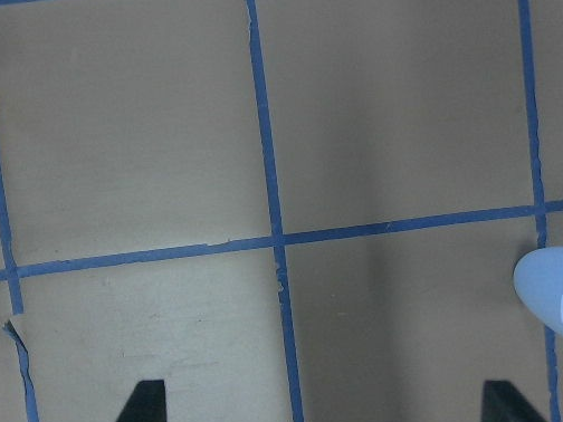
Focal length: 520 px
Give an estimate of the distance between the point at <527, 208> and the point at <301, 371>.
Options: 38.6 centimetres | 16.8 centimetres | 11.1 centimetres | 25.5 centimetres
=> 25.5 centimetres
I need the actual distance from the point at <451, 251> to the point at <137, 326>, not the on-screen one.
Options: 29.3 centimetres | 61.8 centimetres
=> 29.3 centimetres
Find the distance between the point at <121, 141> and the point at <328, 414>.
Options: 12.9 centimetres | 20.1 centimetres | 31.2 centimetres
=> 31.2 centimetres
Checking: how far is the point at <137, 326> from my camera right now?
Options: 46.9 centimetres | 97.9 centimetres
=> 46.9 centimetres
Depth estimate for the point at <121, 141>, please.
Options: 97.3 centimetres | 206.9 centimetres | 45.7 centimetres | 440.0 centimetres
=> 45.7 centimetres
